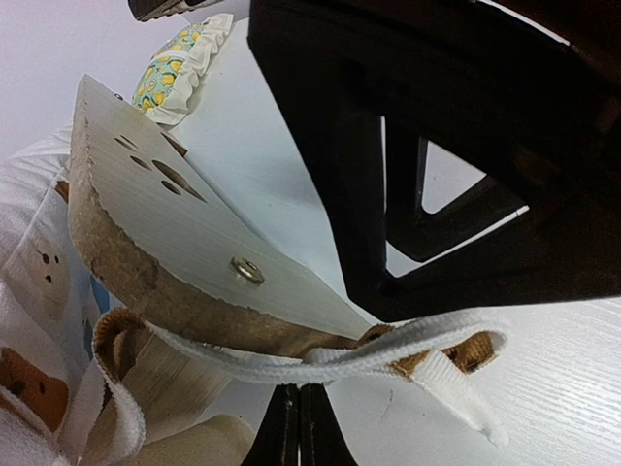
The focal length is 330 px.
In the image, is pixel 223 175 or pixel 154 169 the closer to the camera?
pixel 154 169

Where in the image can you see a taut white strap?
(388,348)

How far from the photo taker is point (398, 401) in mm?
148

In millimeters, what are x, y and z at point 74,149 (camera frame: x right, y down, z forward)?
(-85, -29, 103)

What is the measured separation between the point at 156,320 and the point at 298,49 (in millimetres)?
56

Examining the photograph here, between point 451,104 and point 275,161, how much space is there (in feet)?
0.81

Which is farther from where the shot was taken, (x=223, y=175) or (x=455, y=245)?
(x=223, y=175)

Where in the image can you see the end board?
[194,233]

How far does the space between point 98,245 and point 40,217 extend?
10.8cm

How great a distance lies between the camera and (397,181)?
0.10 m

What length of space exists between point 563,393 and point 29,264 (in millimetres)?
230

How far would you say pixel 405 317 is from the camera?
0.08 metres

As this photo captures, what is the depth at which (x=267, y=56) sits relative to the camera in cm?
3.9

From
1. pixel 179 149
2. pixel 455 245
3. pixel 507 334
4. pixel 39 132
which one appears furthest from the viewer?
pixel 39 132

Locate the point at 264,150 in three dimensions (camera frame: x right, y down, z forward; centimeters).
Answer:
(-3.2, -6.6, 28.5)

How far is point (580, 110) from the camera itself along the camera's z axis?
21 millimetres

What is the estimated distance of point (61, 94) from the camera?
17.73 inches

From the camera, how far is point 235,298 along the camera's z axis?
76 millimetres

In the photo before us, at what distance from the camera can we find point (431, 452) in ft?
0.42
